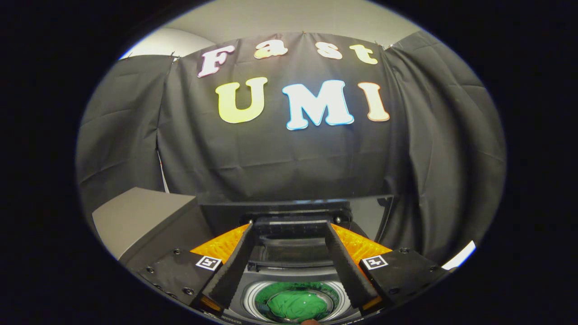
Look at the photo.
Identify whichever of pixel (327,141) and the lid seen at (375,216) lies farther from the camera.
Pixel (327,141)
Which has more distance from the camera: pixel (313,219) or pixel (389,78)?
Pixel (389,78)
If I drew a straight line from pixel (327,141) to pixel (313,219), how long would it be?
Roughly 61.7cm
Tell me the distance from the viewpoint to pixel (175,151).
Roughly 72.6cm
I want to know how far pixel (191,141) is from the camera.
Roughly 75.4cm
Tell me the distance from the viewpoint to pixel (372,227).
Roughly 22.3cm
What depth does the camera see pixel (270,159) at?
Roughly 78.7cm
